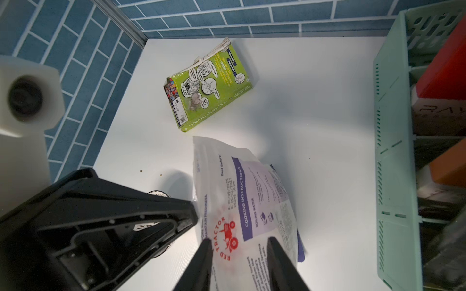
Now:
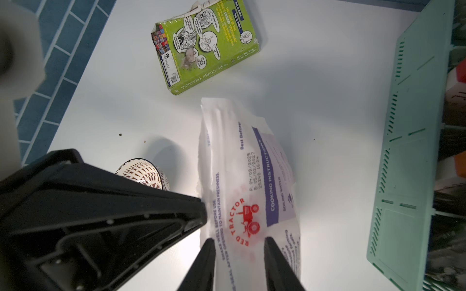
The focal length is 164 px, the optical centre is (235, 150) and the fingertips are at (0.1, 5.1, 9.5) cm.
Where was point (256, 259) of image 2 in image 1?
[236, 272]
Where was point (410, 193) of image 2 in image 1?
[400, 202]
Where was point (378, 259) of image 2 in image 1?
[387, 274]
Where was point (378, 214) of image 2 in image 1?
[380, 227]
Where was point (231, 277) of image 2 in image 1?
[217, 289]
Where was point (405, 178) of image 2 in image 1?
[395, 188]
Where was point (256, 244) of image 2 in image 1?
[236, 258]
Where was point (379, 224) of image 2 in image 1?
[383, 237]
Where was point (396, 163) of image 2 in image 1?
[387, 174]
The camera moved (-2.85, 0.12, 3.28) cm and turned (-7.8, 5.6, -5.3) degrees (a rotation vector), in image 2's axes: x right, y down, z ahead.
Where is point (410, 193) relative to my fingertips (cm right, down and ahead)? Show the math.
Same point in image 1: (400, 202)
Lens distortion: small
Without the rotation = (400, 202) rotated by (7.8, -5.6, 5.3) degrees = (362, 188)
Parallax in x = 362 − 410 = -48 px
Pixels from centre = 362 − 235 = 127 px
Depth = (focal length × move right − pixels from centre × move ahead) ÷ parallax = (164 × (-2.85) − 127 × 3.28) ÷ (-48) = (-467.4 − 416.56) ÷ (-48) = -883.96 ÷ (-48) = 18.4 cm
Right of the camera ≈ 19.8 cm
Down from the camera ≈ 4.4 cm
Offset = (right, down, depth) − fingertips = (19.8, 4.4, 18.4) − (0.1, 5.1, 9.5) = (19.7, -0.7, 8.9) cm
Between the fingers? no
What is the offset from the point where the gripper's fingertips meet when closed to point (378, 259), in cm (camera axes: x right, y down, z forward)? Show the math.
Same point in image 1: (387, 274)
Lens distortion: small
Without the rotation = (387, 274) rotated by (7.8, -5.6, 5.3) degrees = (340, 245)
Parallax in x = 340 − 378 = -38 px
Pixels from centre = 340 − 235 = 105 px
Depth = (focal length × move right − pixels from centre × move ahead) ÷ parallax = (164 × (-2.85) − 105 × 3.28) ÷ (-38) = (-467.4 − 344.4) ÷ (-38) = -811.8 ÷ (-38) = 21.4 cm
Right of the camera ≈ 18.9 cm
Down from the camera ≈ 13.3 cm
Offset = (right, down, depth) − fingertips = (18.9, 13.3, 21.4) − (0.1, 5.1, 9.5) = (18.8, 8.2, 11.9) cm
Between the fingers? no
